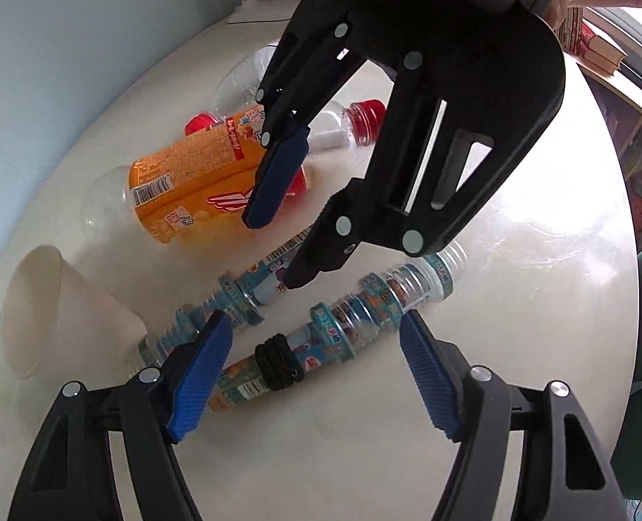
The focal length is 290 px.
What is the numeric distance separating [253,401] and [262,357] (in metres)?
0.032

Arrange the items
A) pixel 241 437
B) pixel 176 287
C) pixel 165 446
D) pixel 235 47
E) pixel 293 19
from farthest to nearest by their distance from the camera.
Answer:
1. pixel 235 47
2. pixel 176 287
3. pixel 241 437
4. pixel 293 19
5. pixel 165 446

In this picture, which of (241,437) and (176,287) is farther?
(176,287)

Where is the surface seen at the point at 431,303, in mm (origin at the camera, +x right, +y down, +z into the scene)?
(60, 24, 151)

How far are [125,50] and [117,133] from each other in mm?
189

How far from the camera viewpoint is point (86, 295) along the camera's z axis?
0.566 ft

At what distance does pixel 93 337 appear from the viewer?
15.7 centimetres

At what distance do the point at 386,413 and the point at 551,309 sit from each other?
4.71 inches

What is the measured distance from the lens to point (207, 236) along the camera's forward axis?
18.4 cm

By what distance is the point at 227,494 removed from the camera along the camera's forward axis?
0.114 metres

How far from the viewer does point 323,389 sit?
0.138 m

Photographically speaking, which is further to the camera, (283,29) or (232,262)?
(283,29)

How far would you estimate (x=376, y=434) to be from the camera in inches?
4.93

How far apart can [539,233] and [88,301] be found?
13.04 inches

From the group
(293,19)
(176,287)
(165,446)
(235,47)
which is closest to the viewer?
(165,446)

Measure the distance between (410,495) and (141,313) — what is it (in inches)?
7.49

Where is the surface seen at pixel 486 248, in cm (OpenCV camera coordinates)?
(10.3, -0.7, 16.2)

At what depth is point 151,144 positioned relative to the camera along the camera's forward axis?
23.9cm

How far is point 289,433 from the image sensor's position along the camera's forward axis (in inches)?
5.08

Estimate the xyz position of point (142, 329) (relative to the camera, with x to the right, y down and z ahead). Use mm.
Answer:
(-113, 45, 158)

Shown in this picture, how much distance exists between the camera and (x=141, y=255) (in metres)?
0.182

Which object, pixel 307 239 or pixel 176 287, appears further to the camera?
pixel 176 287

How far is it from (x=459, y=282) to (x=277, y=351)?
0.107 meters
